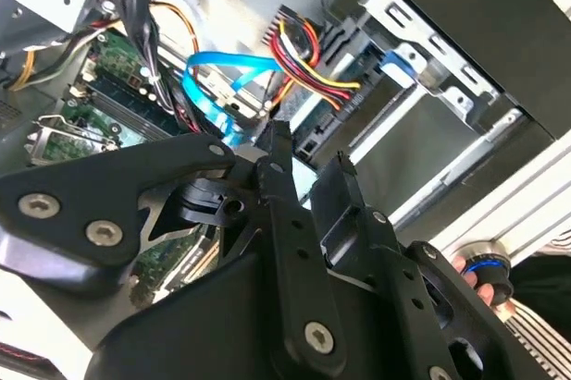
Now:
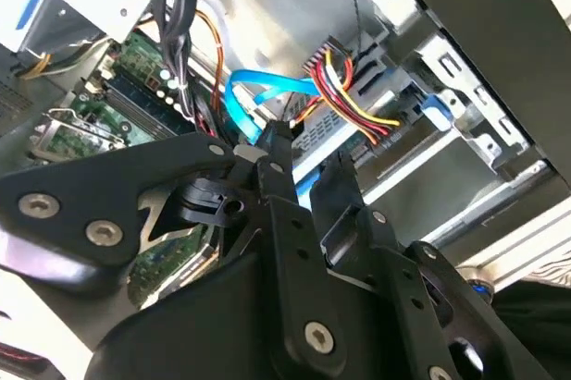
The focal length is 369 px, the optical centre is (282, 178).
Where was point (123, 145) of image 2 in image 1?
[115, 146]
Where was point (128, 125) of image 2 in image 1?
[117, 126]
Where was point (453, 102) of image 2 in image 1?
[412, 56]
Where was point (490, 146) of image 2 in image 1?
[460, 100]
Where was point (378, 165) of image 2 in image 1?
[349, 132]
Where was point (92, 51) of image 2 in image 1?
[73, 56]
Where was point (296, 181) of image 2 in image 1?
hidden
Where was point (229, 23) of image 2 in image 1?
[202, 14]
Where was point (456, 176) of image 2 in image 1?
[440, 140]
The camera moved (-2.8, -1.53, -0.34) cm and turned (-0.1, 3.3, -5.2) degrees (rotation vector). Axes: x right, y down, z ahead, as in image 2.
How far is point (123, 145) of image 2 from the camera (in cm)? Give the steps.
Match in image 1: (115, 146)
Lens distortion: small
Without the rotation = (115, 146) rotated by (0.1, -3.3, 5.2) degrees = (92, 128)
Parallax in x = 92 - 123 = -31 px
Pixels from centre = 92 - 282 = -190 px
Depth = (focal length * move right - pixels from centre * move ahead) / parallax = (369 * (-2.8) - (-190) * (-0.34)) / (-31) = (-1033.2 - 64.6) / (-31) = -1097.8 / (-31) = 35.4 cm
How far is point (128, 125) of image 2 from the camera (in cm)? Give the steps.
Match in image 1: (117, 126)
Lens distortion: small
Without the rotation = (117, 126) rotated by (0.1, -3.3, 5.2) degrees = (96, 108)
Parallax in x = 96 - 128 = -32 px
Pixels from centre = 96 - 282 = -186 px
Depth = (focal length * move right - pixels from centre * move ahead) / parallax = (369 * (-2.8) - (-186) * (-0.34)) / (-32) = (-1033.2 - 63.24) / (-32) = -1096.44 / (-32) = 34.3 cm
